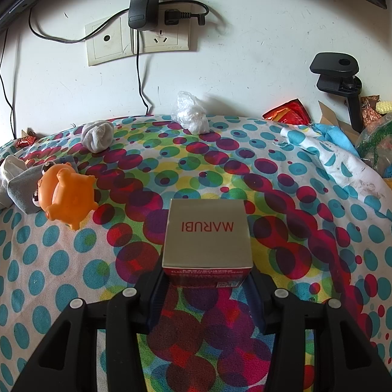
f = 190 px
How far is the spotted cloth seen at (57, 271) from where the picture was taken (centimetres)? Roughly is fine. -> Seen from the camera, the spotted cloth seen at (57, 271) lies at a depth of 11 centimetres.
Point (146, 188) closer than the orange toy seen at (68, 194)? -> No
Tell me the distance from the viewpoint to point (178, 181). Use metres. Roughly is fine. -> Along the camera's viewing axis, point (178, 181) is 0.18 metres out.
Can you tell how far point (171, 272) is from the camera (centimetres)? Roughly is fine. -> The camera is separated from point (171, 272) by 9 centimetres.
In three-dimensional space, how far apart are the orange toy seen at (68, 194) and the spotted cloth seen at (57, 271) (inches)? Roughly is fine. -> In the real scene, the orange toy seen at (68, 194) and the spotted cloth seen at (57, 271) are separated by 3 inches, point to point.
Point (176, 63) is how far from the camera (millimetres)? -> From the lens, point (176, 63) is about 238 millimetres away.
